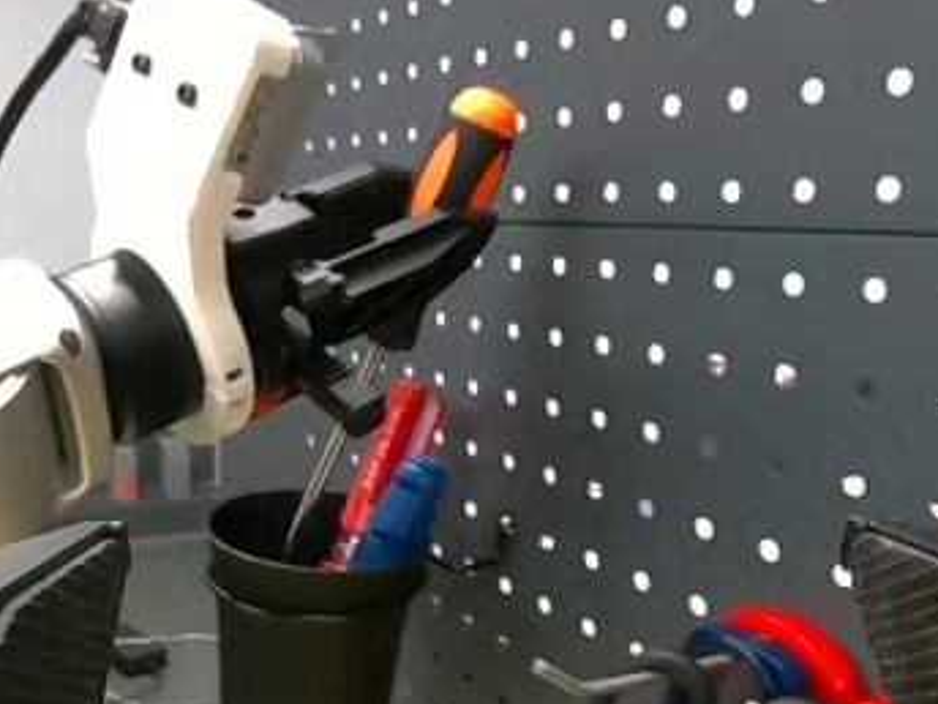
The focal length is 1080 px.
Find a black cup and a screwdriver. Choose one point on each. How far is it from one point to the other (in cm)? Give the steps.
Black cup: at (284, 626), depth ~ 37.4 cm
Screwdriver: at (459, 181), depth ~ 30.3 cm
Difference in the image plane ~ 14.7 cm
Depth difference = 37.4 - 30.3 = 7.1 cm
Distance = sqrt(difference in the image plane**2 + depth difference**2) = sqrt(14.7**2 + 7.1**2) = 16.3 cm
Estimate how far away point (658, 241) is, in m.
0.307
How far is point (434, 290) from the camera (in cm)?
31.7
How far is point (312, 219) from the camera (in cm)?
29.6
